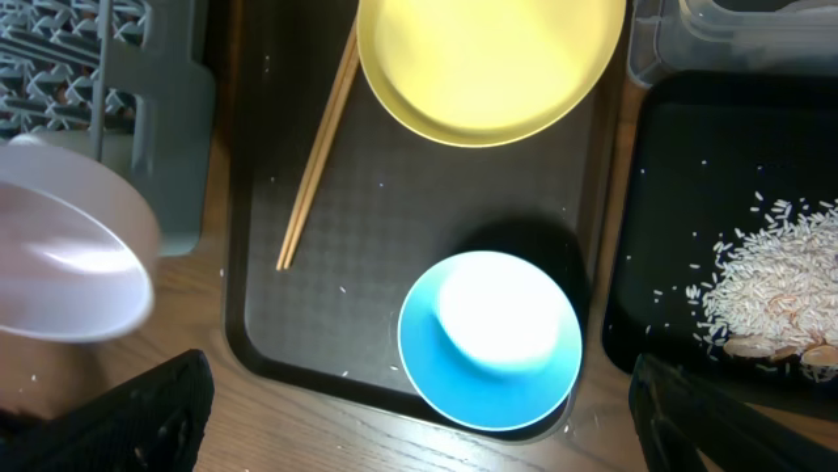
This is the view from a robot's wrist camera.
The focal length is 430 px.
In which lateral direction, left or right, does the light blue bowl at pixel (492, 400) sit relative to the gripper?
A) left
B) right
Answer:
B
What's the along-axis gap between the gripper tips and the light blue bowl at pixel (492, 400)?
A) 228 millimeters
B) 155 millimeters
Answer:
B
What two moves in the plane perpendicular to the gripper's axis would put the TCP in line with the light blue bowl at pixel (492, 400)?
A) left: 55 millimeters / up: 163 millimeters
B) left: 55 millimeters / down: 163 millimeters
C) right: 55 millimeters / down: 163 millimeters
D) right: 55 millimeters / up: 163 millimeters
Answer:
C
